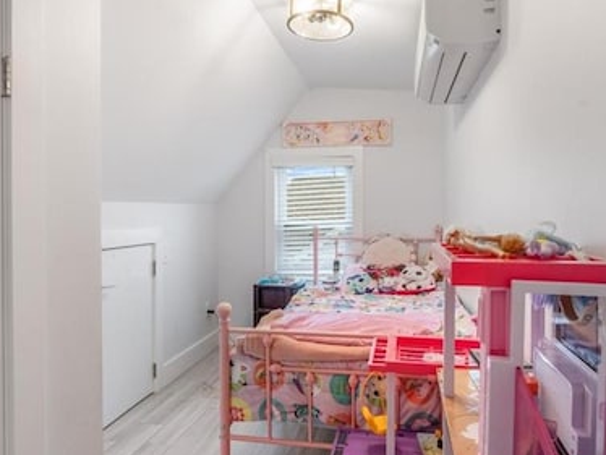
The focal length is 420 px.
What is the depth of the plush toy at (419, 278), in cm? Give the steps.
Endpoints: (400, 279), (435, 279)
Physical size ≈ 26.0 cm
Size in the image = 435 − 400 = 35 px
Depth = focal length × physical size ÷ size in the image = 420 × 26.0 ÷ 35 = 312.0 cm
